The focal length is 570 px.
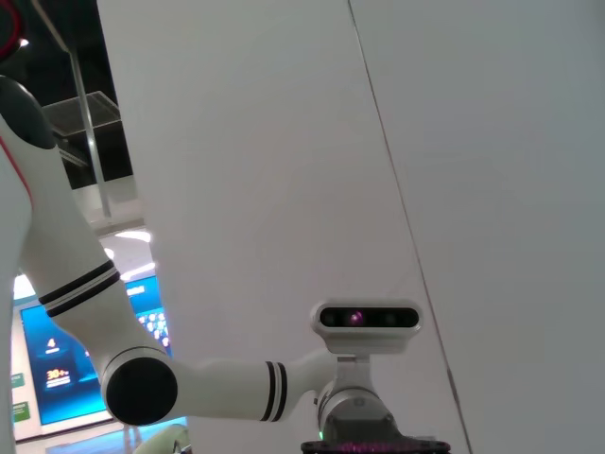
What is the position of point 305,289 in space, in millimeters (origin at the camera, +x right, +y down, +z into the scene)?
(-5, 93, 872)

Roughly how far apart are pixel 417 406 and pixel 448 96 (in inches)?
18.54

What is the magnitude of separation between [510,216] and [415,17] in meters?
0.350

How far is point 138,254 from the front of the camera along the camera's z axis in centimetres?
465.7

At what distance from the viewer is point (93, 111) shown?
3.517 m

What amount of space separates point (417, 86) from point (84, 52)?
285.5 centimetres

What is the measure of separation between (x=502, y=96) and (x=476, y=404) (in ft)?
1.516

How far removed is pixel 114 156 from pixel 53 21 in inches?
43.00

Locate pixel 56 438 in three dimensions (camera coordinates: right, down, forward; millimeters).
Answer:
(-2118, 1752, 4841)

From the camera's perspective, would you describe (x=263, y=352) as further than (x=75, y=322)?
Yes

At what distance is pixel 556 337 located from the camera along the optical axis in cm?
82.8

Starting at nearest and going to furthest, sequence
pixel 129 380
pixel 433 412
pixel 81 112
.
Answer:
1. pixel 129 380
2. pixel 433 412
3. pixel 81 112

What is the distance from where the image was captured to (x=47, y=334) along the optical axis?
504.4 cm

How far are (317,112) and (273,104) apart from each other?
7.2 cm

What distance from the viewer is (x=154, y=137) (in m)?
0.934

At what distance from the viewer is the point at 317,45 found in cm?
93.3

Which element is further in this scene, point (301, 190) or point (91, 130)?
point (91, 130)

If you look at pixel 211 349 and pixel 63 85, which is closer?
pixel 211 349

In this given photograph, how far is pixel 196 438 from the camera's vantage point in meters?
0.853

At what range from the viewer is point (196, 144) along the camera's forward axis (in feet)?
3.035

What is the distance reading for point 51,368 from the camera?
16.392ft

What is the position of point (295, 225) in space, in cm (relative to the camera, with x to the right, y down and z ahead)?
(-2.2, -0.6, 88.9)

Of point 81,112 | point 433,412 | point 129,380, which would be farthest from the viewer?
point 81,112
